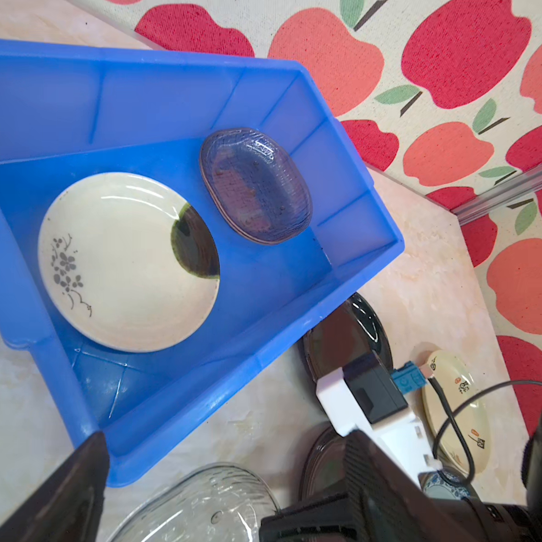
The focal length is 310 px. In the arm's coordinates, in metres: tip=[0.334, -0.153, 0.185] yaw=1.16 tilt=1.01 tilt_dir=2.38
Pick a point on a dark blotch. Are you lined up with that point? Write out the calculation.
Dark blotch: pixel (195, 243)
Going straight down, the gripper lands at: (151, 440)
Error right in the image ≈ 0.050 m
Error up in the image ≈ 0.159 m
Image right, in the arm's axes = (cos(yaw), sin(yaw)) = (cos(1.16), sin(1.16)) = (0.399, 0.917)
Image up, in the arm's axes = (-sin(yaw), cos(yaw)) = (-0.917, 0.399)
Move = error right × image right + error up × image up = 0.050 × (0.399, 0.917) + 0.159 × (-0.917, 0.399) = (-0.126, 0.109) m
New position = tip + move = (0.334, -0.153) + (-0.126, 0.109) = (0.208, -0.044) m
Distance to move = √((-0.126)² + 0.109²) = 0.167 m
Lined up (within 0.02 m)? 0.167 ≥ 0.02, so no
